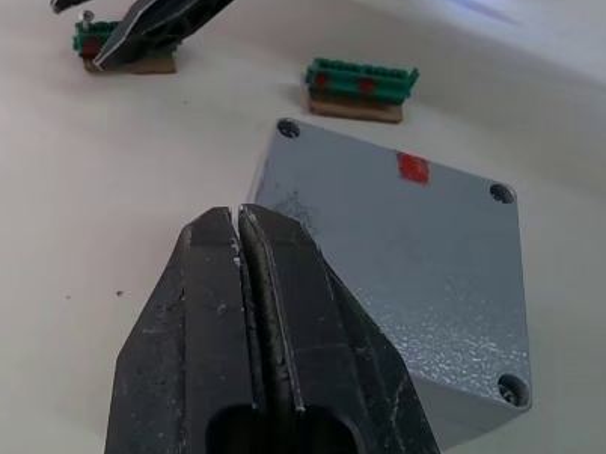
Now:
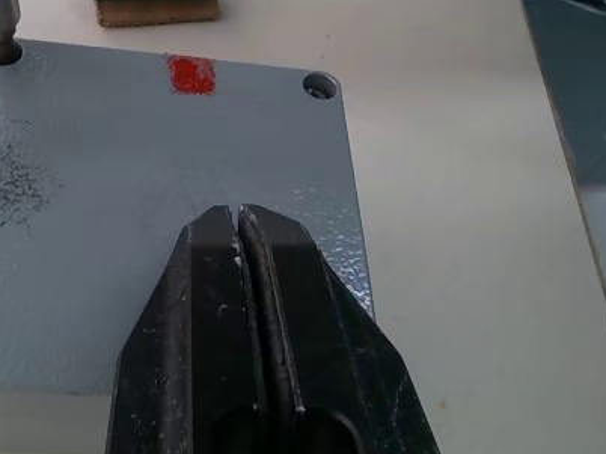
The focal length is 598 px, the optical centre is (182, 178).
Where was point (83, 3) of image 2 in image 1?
[297, 91]
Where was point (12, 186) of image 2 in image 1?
[297, 216]
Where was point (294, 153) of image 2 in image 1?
[480, 232]
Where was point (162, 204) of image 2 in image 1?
[391, 247]
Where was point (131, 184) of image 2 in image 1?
[371, 230]
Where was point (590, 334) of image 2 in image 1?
out of view
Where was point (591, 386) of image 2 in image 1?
out of view
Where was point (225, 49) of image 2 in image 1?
[403, 146]
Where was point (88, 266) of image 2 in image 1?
[344, 275]
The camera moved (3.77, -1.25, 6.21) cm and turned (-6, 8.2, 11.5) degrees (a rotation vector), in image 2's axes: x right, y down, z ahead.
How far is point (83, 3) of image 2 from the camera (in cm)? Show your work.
Same point in image 1: (297, 91)
Lens distortion: small
With the camera's turn undone = (297, 91) rotated by (6, -8.2, -11.5) degrees = (186, 15)
Disparity in x = 186 - 83 = 103 px
Pixels from centre = 186 - 182 = 4 px
Depth = (focal length * move right - pixels from centre * move ahead) / disparity = (598 * 3.77 - 4 * 6.21) / 103 = (2254.46 - 24.84) / 103 = 2229.62 / 103 = 21.6 cm
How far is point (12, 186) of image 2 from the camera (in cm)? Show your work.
Same point in image 1: (297, 216)
Lens distortion: small
With the camera's turn undone = (297, 216) rotated by (6, -8.2, -11.5) degrees = (209, 139)
Disparity in x = 209 - 12 = 197 px
Pixels from centre = 209 - 182 = 27 px
Depth = (focal length * move right - pixels from centre * move ahead) / disparity = (598 * 3.77 - 27 * 6.21) / 197 = (2254.46 - 167.67) / 197 = 2086.79 / 197 = 10.6 cm
